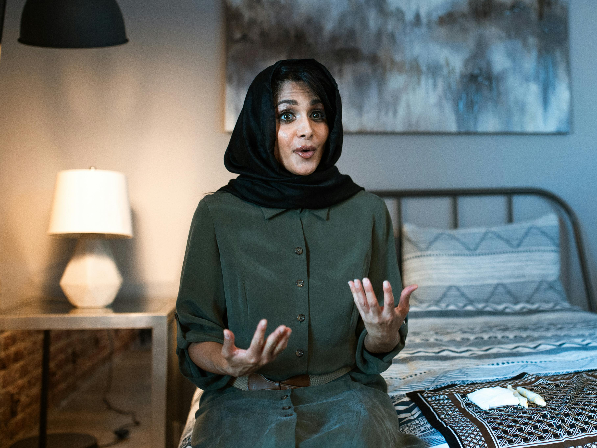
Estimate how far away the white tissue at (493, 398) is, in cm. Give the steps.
Edge pixels: (469, 399), (513, 393)
Actual size ≈ 10.2 cm
Apparent size = sqrt((513 - 469)^2 + (399 - 393)^2) = 44 px
Focal length ≈ 480 px
Distance from the camera = focal length * actual size / apparent size = 480 * 10.2 / 44 = 111.3 cm
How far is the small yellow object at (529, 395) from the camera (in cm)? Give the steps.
Edge pixels: (515, 389), (546, 403)
Actual size ≈ 7.8 cm
Apparent size = sqrt((546 - 515)^2 + (403 - 389)^2) = 34 px
Distance from the camera = focal length * actual size / apparent size = 480 * 7.8 / 34 = 110.1 cm
